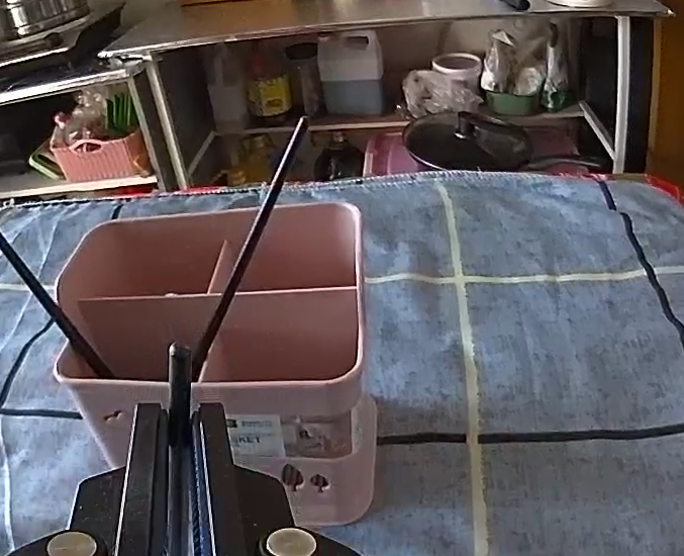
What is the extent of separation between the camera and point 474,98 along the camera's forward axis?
148.6cm

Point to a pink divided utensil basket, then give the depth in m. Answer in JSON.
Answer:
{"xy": [216, 326], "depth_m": 0.277}

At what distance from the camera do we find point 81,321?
29.8 cm

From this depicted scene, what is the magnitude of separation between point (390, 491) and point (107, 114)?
4.076 ft

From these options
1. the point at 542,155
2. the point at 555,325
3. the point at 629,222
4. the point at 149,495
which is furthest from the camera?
the point at 542,155

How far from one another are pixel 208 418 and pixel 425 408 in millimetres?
280

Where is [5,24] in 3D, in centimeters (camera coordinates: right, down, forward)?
(-79.5, -63.7, 127.5)

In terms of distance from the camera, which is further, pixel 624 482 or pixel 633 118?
pixel 633 118

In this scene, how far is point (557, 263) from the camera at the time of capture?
19.09 inches

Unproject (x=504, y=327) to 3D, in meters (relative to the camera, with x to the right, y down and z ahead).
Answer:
(0.117, 0.034, 0.432)

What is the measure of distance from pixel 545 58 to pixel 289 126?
0.698 meters

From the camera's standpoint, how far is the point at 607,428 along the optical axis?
1.149 ft

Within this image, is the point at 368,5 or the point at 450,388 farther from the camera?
the point at 368,5

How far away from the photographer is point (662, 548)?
27.6 cm

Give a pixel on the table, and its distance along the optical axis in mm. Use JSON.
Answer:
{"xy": [629, 397], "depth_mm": 365}

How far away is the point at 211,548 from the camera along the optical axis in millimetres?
81

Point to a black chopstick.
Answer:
(176, 386)

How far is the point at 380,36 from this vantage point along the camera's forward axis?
1.533 meters

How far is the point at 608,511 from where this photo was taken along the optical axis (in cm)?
30.4

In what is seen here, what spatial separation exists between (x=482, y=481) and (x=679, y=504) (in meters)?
0.120
